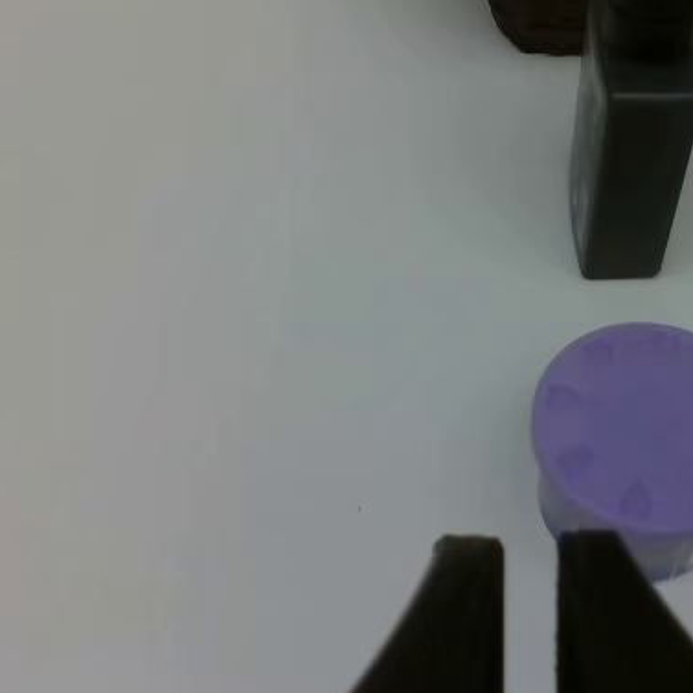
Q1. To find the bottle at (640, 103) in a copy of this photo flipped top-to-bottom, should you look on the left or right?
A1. right

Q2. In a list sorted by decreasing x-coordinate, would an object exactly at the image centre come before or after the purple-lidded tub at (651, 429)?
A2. after

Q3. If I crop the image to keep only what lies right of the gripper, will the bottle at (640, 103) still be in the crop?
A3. yes

